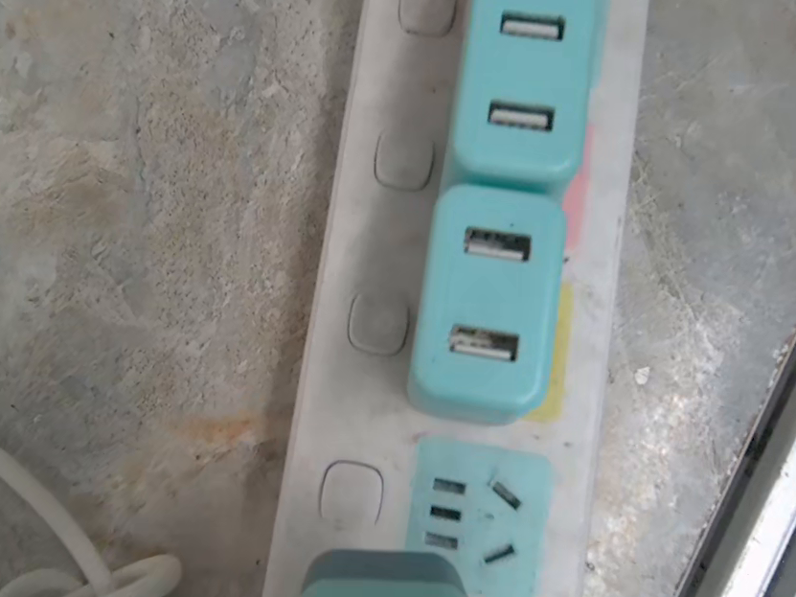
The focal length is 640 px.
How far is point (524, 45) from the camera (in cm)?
12.7
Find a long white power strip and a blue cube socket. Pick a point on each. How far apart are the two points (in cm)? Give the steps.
Long white power strip: at (358, 428), depth ≈ 16.4 cm
Blue cube socket: at (480, 373), depth ≈ 11.9 cm
Offset across the image ≈ 2.8 cm
Depth offset = 16.4 − 11.9 = 4.5 cm
Distance = √(offset across the image² + depth offset²) = √(2.8² + 4.5²) = 5.3 cm
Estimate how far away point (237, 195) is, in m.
0.207
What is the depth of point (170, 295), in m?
0.204
